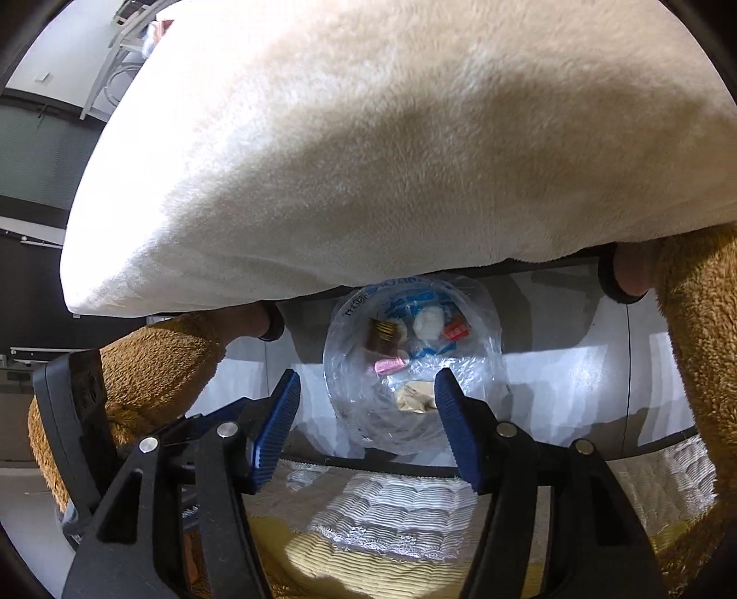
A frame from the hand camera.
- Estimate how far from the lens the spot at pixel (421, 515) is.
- 27 centimeters.
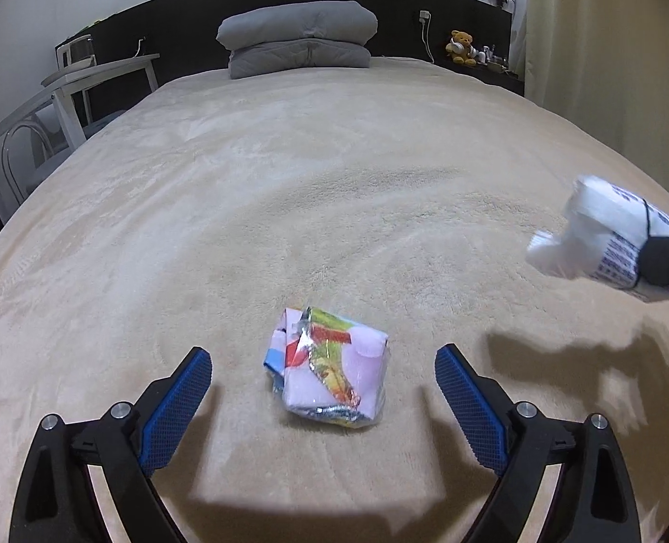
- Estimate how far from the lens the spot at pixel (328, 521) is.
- 8 centimeters.
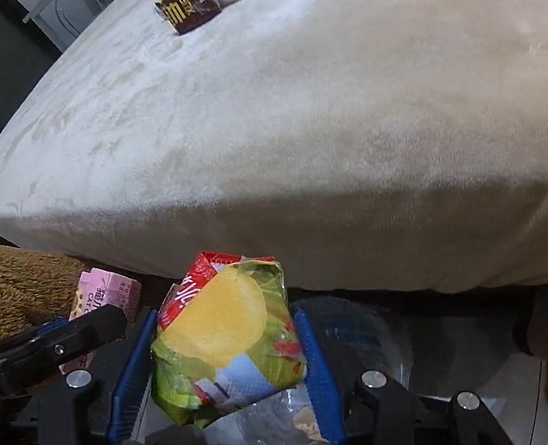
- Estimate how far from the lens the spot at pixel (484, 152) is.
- 14 centimeters.
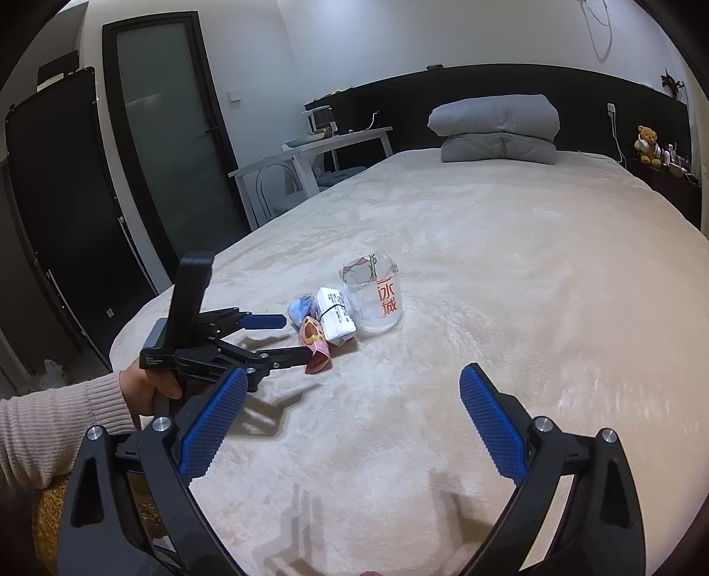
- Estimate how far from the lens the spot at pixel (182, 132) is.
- 114 centimeters.
